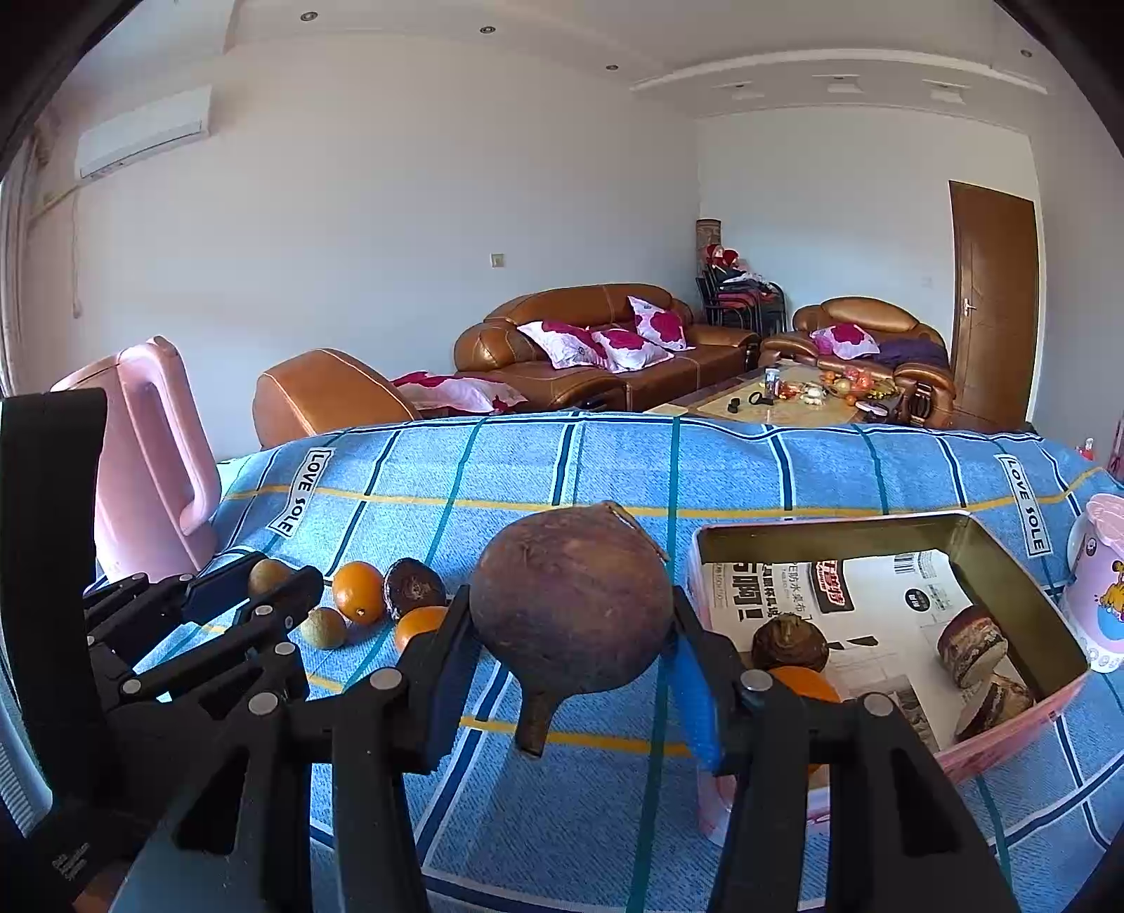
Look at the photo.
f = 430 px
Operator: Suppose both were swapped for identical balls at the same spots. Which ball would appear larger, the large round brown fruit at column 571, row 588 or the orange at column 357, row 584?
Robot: the large round brown fruit
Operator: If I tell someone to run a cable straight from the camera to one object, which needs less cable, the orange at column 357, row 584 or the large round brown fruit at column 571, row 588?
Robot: the large round brown fruit
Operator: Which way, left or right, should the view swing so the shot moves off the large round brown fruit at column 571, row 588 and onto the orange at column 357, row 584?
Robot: left
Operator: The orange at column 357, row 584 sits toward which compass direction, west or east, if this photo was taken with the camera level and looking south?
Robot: east
